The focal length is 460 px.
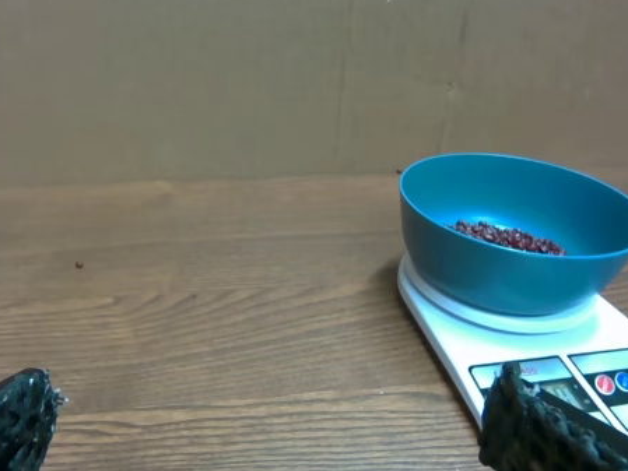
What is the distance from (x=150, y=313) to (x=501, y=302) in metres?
0.263

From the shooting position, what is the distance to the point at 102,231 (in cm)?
46.7

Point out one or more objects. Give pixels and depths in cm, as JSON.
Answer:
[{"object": "scale", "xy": [590, 389], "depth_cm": 30.0}, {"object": "bowl", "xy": [523, 231], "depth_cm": 41.2}]

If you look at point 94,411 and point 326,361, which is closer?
point 94,411

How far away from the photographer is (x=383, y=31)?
0.550 m

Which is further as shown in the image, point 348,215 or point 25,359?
point 348,215

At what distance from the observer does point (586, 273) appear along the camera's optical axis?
28.6 centimetres

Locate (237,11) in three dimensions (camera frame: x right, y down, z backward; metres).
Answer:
(-0.088, -0.254, -0.508)

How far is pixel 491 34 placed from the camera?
577 mm

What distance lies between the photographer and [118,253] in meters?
0.434

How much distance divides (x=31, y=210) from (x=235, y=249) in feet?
0.839

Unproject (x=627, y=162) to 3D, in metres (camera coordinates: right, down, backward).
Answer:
(0.464, -0.108, -0.711)

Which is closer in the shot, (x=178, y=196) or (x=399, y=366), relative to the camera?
(x=399, y=366)

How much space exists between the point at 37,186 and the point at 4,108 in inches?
3.95

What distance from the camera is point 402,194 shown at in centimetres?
33.4

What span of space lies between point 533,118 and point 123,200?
0.554 meters

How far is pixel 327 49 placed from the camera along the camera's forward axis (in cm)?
54.8

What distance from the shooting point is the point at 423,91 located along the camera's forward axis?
1.960 feet
